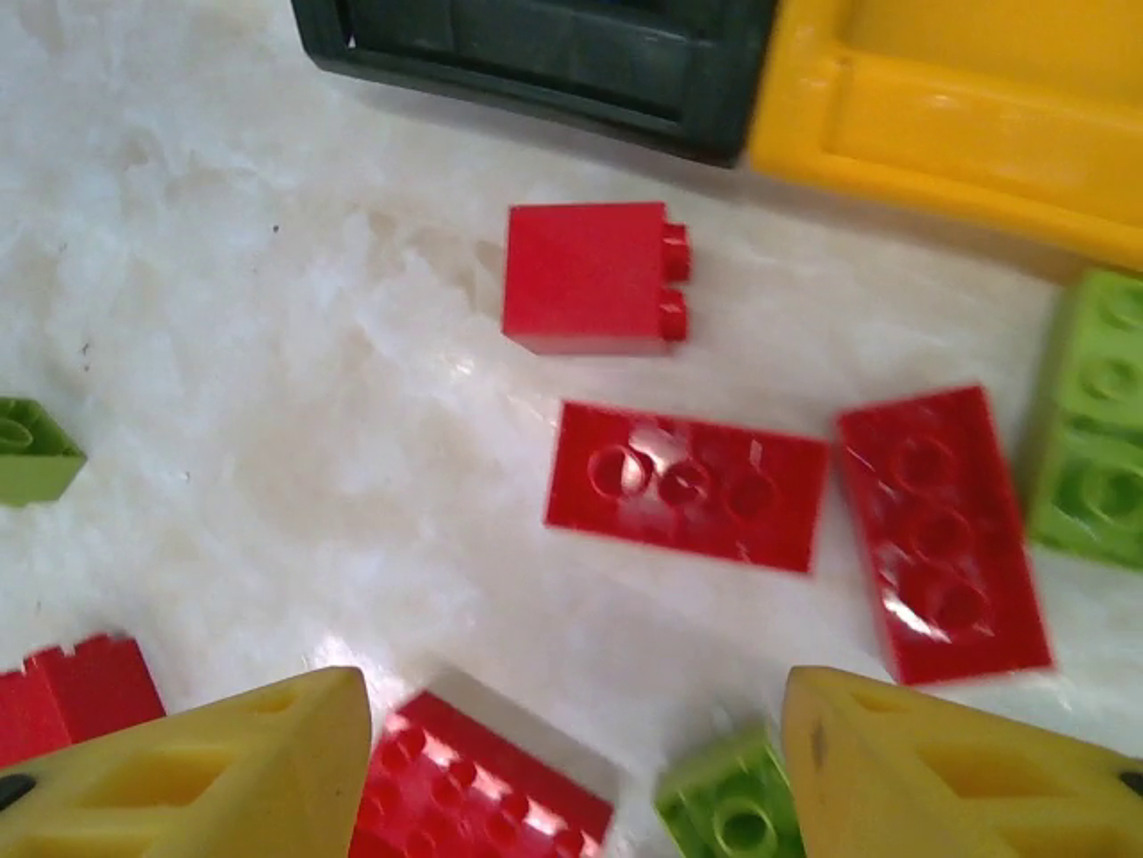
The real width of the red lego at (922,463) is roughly 3cm.
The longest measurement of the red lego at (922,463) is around 6cm.
